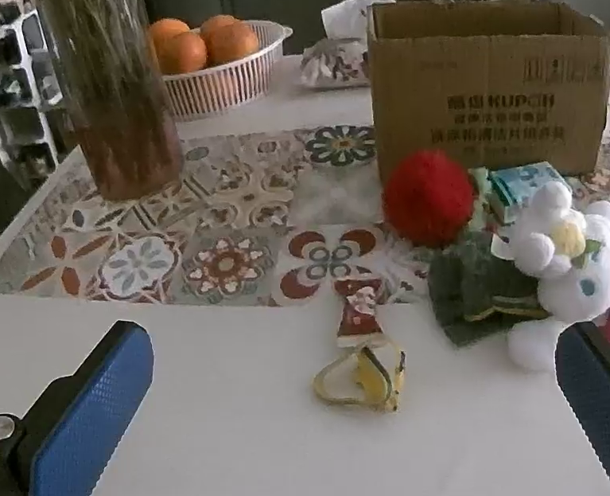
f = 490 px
1. Is pixel (219, 115) in excess of 100 cm from the lens? (Y/N)
N
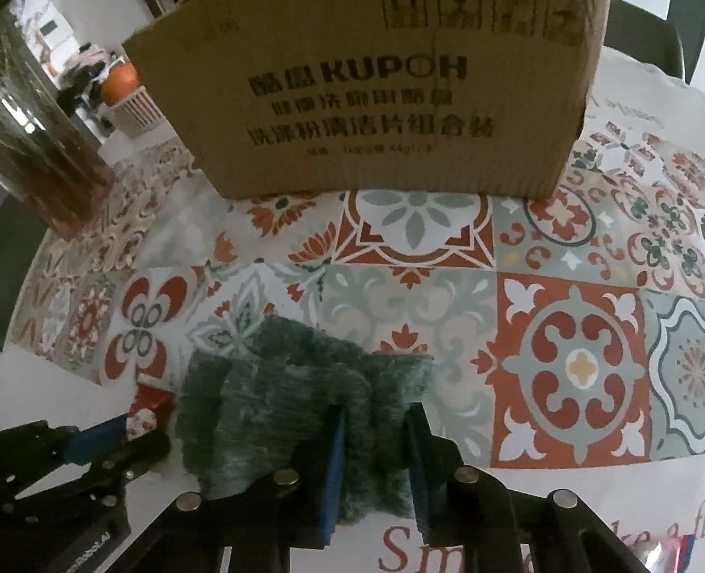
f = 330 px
2. Is pixel (449, 66) in excess of 6 cm from the lens? (Y/N)
Y
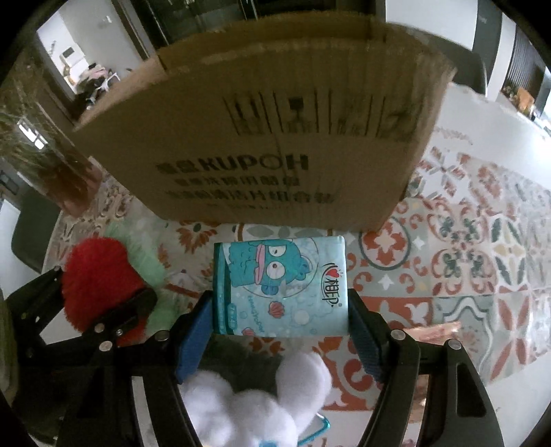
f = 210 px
3. Is pixel (226, 345) in excess of 9 cm from the lens? (Y/N)
Y
